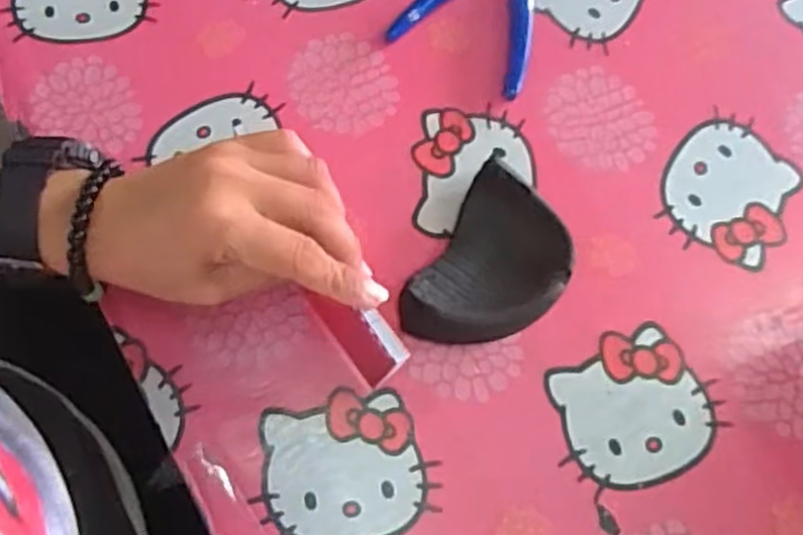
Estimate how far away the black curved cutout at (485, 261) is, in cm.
40.7
